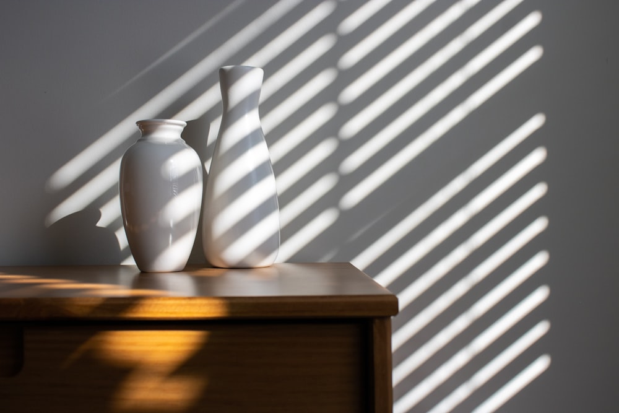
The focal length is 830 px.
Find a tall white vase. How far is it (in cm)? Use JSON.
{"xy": [241, 181], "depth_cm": 109.7}
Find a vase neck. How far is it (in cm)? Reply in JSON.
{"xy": [240, 88], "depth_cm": 111.1}
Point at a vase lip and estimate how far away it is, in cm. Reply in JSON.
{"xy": [162, 122], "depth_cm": 108.5}
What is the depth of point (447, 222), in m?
1.222
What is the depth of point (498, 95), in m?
1.227
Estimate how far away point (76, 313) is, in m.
0.860
